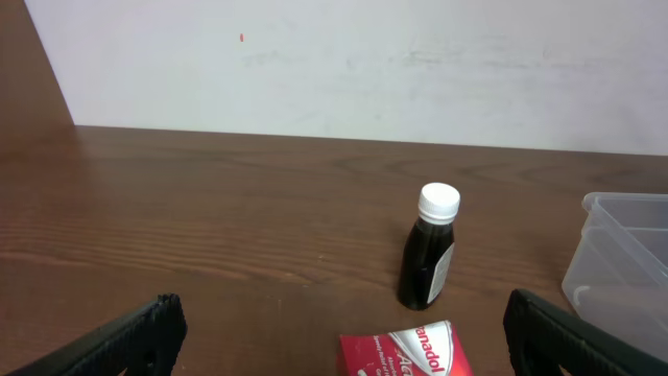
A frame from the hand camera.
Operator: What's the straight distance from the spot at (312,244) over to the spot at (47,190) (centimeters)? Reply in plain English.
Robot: Taking depth into account, the spot at (312,244) and the spot at (47,190) are 38.4 centimetres apart.
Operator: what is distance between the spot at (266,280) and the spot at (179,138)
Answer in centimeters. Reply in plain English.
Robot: The segment joining the spot at (266,280) and the spot at (179,138) has a length of 40.2 centimetres.
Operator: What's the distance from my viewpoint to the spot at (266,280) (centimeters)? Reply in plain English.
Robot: The camera sees the spot at (266,280) at a depth of 32.9 centimetres.
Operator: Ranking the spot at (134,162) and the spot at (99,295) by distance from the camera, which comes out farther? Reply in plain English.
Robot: As for the spot at (134,162) and the spot at (99,295), the farther away is the spot at (134,162).
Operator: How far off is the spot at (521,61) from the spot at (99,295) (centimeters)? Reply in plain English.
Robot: The spot at (521,61) lies at a distance from the spot at (99,295) of about 60.9 centimetres.
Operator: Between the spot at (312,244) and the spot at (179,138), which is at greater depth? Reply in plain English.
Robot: Of the spot at (312,244) and the spot at (179,138), the more remote from the camera is the spot at (179,138).
